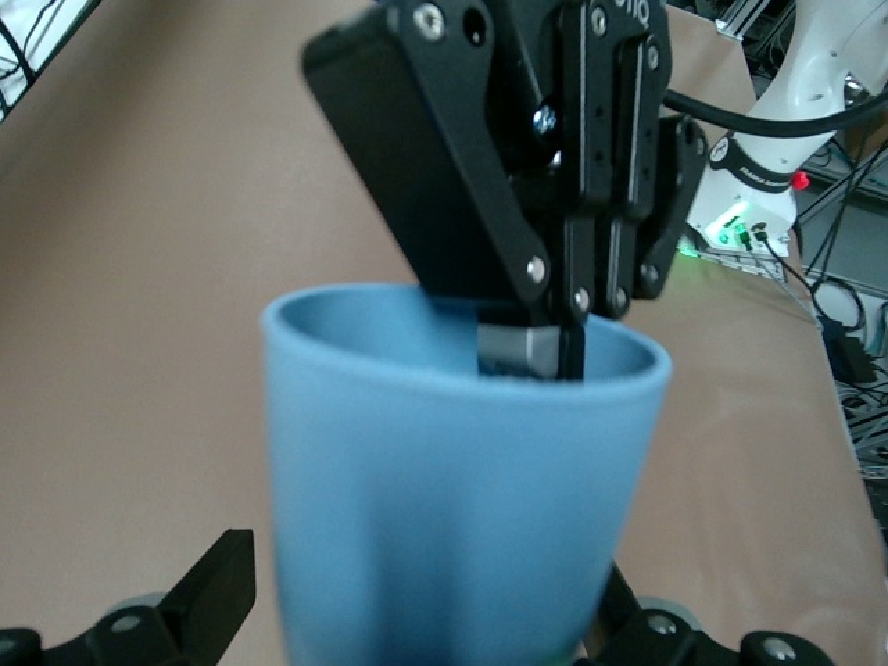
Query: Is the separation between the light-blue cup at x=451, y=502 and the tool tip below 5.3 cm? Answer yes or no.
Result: No
